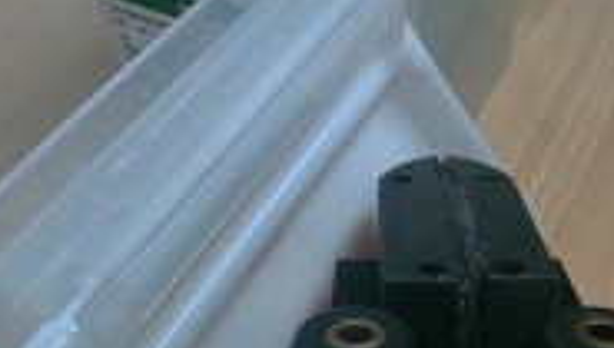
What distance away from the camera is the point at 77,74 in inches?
9.20

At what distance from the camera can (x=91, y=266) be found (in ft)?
0.227

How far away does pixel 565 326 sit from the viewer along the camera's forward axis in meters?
0.069

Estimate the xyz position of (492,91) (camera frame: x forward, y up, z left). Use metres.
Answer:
(0.212, 0.025, -0.056)

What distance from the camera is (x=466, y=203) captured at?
0.089m

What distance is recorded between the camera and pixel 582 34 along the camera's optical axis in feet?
0.742

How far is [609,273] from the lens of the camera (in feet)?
0.552

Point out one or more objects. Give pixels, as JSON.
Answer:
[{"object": "white latch", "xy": [233, 200]}]

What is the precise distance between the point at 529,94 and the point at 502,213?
135mm

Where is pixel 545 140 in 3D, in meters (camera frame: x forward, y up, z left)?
(0.198, 0.009, -0.068)

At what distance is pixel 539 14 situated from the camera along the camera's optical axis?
23.5 cm

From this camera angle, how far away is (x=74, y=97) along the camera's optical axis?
0.227 meters
